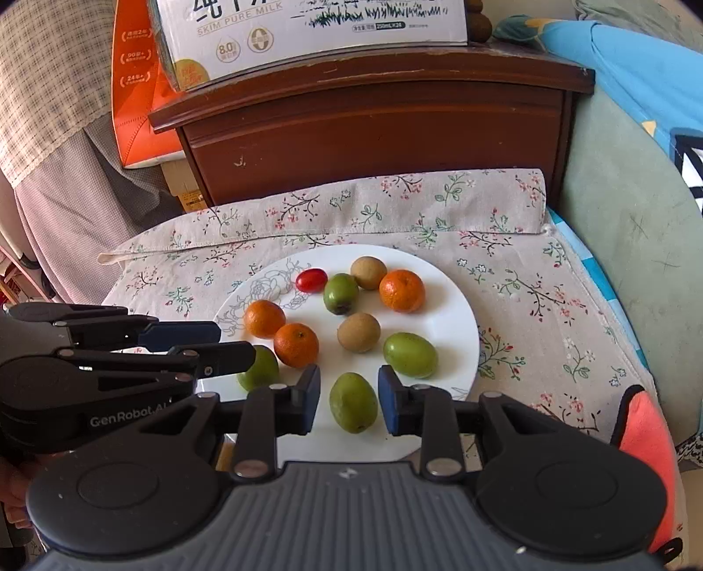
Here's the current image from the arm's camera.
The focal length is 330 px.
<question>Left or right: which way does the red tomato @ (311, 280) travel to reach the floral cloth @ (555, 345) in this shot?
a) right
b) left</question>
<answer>a</answer>
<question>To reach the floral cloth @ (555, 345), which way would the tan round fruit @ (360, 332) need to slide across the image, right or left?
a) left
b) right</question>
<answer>b</answer>
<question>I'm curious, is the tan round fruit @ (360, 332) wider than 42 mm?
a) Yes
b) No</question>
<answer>b</answer>
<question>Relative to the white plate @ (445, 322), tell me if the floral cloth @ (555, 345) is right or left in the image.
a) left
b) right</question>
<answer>b</answer>
